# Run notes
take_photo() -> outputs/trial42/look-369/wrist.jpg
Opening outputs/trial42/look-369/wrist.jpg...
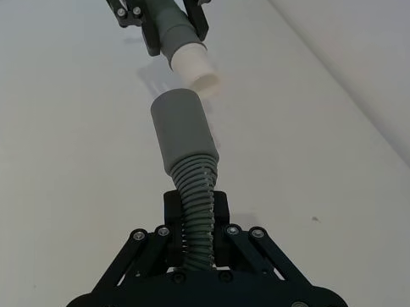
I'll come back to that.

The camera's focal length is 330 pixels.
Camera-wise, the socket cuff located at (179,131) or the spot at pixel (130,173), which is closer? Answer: The socket cuff located at (179,131)
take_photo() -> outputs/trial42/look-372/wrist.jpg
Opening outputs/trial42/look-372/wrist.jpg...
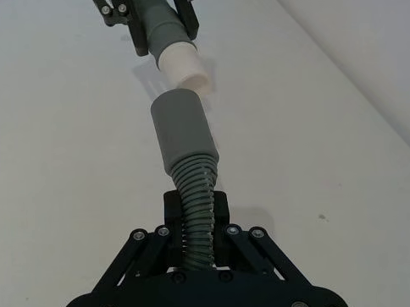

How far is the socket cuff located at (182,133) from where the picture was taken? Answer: 0.170 meters
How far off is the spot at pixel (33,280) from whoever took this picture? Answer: 0.231 meters
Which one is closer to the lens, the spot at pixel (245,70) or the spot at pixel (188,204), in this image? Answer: The spot at pixel (188,204)
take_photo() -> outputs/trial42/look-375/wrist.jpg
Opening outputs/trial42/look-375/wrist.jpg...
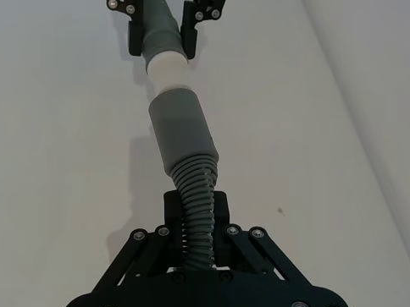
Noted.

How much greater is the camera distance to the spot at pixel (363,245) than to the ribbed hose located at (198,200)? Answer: 0.196 meters
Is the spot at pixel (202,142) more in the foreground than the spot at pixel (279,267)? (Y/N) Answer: N
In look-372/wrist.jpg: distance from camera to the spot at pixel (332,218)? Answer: 0.337 meters
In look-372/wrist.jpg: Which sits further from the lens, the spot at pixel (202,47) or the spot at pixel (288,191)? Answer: The spot at pixel (202,47)
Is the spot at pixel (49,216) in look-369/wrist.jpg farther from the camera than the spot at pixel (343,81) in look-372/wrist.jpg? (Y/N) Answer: N
